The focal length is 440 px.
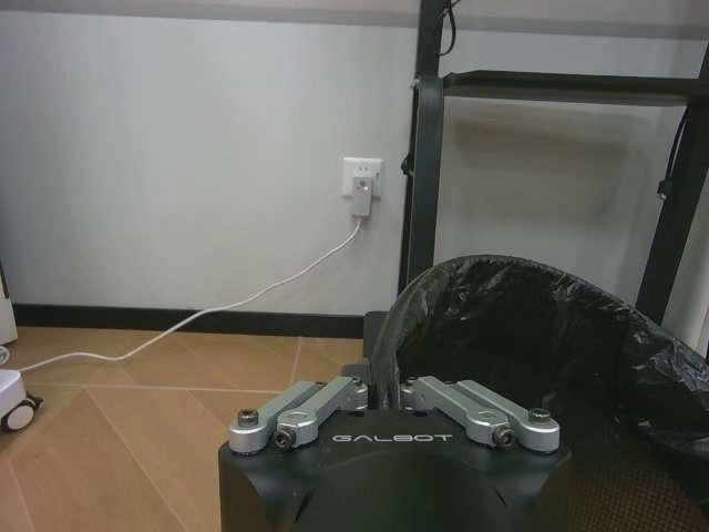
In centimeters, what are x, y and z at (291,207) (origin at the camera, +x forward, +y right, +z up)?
(97.7, -14.3, 14.6)

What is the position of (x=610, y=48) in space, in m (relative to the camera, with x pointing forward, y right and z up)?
(0.870, 0.514, 0.454)

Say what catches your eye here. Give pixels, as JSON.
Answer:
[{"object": "white power cord", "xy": [203, 313]}, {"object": "bin", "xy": [532, 331]}]

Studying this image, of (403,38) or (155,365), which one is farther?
(155,365)

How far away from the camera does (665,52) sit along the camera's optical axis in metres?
0.873

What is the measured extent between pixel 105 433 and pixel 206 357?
26.9 centimetres

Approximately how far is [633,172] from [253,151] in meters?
0.834

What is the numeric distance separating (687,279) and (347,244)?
751mm

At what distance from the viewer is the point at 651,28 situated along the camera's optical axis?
85.8cm

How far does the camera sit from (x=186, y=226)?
992mm

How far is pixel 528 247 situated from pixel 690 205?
311 mm

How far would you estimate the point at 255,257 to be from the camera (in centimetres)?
101.7

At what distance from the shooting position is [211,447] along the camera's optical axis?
71.0 cm

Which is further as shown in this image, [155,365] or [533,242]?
[533,242]

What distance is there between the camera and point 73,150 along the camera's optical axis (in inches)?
36.69

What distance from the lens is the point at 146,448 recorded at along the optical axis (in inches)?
27.65

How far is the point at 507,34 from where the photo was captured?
0.862 meters

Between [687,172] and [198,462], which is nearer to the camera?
[198,462]
